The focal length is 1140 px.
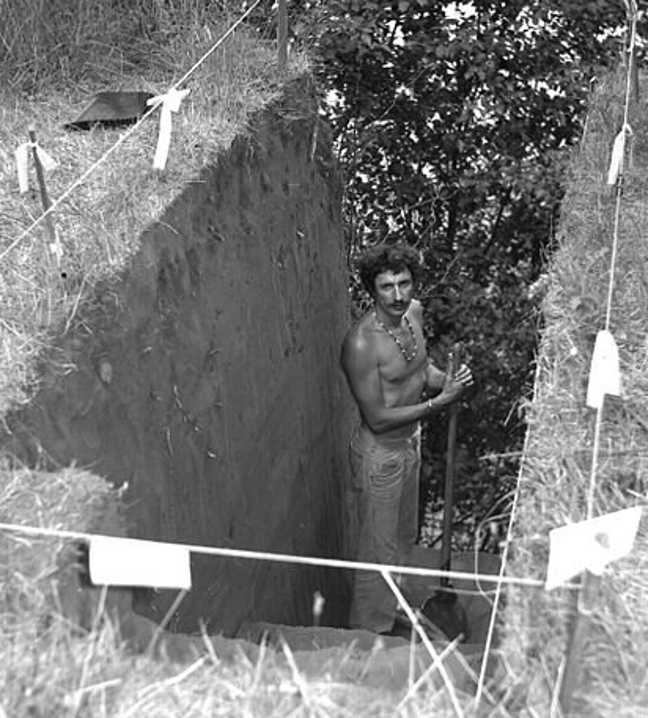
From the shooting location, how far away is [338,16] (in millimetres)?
7448

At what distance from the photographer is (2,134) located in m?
5.23

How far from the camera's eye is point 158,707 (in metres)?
2.38

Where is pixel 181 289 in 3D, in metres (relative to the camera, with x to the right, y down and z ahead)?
(-0.58, -0.28, 4.66)

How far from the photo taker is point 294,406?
20.6 feet

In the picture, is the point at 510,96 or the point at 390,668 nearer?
the point at 390,668

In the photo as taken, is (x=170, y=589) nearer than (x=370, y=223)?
Yes

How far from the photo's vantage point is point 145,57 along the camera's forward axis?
20.5 ft

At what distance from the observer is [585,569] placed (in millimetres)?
2423

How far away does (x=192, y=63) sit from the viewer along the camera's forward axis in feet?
20.0

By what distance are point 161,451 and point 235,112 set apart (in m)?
2.09

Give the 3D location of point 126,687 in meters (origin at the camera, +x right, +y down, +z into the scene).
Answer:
(-0.42, 0.69, 2.43)

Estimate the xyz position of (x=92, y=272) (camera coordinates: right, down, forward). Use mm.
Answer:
(-836, -312, 4093)

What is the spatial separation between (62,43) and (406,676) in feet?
13.5

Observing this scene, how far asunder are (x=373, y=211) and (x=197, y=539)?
4.70 m

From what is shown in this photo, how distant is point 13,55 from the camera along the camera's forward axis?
5.94 m

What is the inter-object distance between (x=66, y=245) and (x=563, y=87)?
4.83 meters

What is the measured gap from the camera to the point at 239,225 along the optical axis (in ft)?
18.0

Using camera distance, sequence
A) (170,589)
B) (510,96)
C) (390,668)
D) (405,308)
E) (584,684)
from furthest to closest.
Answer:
(510,96) > (405,308) > (170,589) > (390,668) > (584,684)

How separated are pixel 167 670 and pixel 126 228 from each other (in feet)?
7.49

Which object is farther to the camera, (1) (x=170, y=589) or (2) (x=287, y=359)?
(2) (x=287, y=359)

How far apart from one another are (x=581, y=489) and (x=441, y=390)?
10.9ft

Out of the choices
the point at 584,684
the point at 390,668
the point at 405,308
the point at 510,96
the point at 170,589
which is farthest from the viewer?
the point at 510,96
